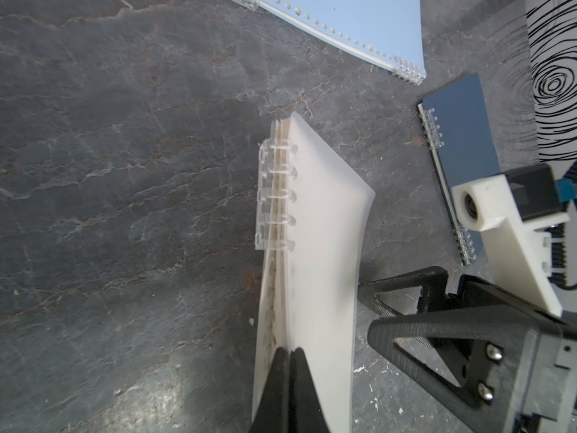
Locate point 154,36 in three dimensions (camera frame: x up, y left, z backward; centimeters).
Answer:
(10.5, 8.3, -15.2)

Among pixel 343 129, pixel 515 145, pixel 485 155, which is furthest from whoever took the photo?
pixel 515 145

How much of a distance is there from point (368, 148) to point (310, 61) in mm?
93

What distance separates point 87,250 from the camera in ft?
0.427

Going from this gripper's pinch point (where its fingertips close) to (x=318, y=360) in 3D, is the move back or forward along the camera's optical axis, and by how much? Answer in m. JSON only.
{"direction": "forward", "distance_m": 0.076}

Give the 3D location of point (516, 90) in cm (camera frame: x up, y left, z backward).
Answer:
(21.7, -42.1, -44.5)

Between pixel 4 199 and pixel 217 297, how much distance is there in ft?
0.379

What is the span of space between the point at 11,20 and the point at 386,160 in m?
0.276

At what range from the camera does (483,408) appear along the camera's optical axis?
4.98 inches

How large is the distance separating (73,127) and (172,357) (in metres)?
0.134

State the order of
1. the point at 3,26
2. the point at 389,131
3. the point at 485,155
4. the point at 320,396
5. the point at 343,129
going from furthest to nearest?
the point at 485,155
the point at 389,131
the point at 343,129
the point at 320,396
the point at 3,26

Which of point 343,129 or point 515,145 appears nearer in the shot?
point 343,129

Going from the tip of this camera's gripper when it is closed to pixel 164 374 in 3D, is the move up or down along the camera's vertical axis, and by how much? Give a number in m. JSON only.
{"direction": "down", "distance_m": 0.037}

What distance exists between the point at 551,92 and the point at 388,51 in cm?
52.3

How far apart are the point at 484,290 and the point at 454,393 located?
0.070 m

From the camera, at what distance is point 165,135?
0.152m

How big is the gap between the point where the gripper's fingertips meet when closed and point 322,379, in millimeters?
100

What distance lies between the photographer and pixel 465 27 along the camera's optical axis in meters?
0.357

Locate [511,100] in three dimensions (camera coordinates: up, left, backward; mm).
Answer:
(194, -398, -431)

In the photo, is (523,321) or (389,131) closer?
(523,321)

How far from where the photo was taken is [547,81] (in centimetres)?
51.5

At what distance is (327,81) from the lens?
0.221m

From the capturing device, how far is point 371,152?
9.64 inches

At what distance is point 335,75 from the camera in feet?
0.740

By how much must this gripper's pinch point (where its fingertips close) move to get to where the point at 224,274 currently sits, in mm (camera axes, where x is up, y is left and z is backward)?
(14, 44, -70)

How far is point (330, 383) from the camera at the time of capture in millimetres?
181
